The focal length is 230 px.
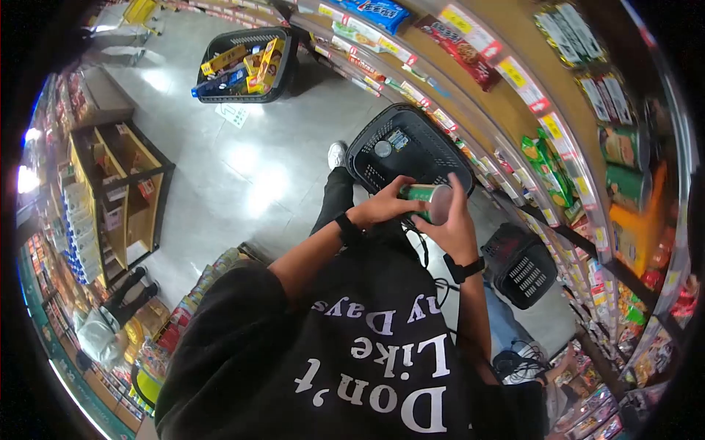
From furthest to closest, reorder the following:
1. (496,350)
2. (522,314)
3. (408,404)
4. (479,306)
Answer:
(522,314) → (496,350) → (479,306) → (408,404)

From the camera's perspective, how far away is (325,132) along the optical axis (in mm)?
1253

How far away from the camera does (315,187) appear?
135.5 cm

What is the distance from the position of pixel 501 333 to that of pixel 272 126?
6.059 feet

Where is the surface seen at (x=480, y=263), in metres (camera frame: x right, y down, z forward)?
(0.221, 0.073, 0.375)

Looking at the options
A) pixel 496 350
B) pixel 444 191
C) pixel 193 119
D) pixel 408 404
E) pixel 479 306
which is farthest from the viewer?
pixel 193 119

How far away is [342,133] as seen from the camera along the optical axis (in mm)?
1269

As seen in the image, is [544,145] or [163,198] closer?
[544,145]

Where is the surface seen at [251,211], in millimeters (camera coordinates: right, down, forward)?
(-772, -89, 1458)

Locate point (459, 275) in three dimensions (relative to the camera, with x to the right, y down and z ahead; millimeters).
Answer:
(190, 100, 402)

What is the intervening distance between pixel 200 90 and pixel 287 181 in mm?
797

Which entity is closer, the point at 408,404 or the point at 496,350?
the point at 408,404

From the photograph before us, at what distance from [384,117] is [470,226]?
2.028 ft

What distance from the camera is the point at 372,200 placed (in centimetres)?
42.6

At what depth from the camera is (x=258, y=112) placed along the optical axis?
3.890ft

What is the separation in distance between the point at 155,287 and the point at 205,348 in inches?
113.54

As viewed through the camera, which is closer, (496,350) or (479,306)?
(479,306)

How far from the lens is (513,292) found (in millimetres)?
1270

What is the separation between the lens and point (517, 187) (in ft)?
2.292

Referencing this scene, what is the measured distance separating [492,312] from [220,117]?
7.294ft

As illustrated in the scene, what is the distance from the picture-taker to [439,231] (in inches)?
15.91

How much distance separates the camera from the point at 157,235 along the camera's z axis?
150.9 centimetres

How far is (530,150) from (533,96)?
264 mm
